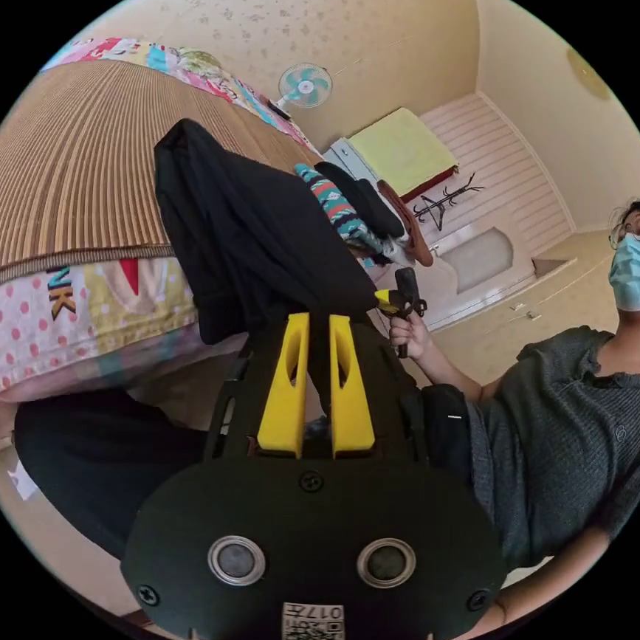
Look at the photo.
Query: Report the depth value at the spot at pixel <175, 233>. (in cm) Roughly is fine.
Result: Looks like 21 cm.
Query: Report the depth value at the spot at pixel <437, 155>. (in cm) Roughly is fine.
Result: Looks like 176 cm.
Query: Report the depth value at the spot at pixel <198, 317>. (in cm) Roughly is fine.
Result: Looks like 26 cm.
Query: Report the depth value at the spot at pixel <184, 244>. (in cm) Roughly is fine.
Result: Looks like 22 cm.
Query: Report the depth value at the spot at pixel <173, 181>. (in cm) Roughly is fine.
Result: Looks like 20 cm.
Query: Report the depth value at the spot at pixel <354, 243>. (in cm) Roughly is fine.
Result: Looks like 85 cm.
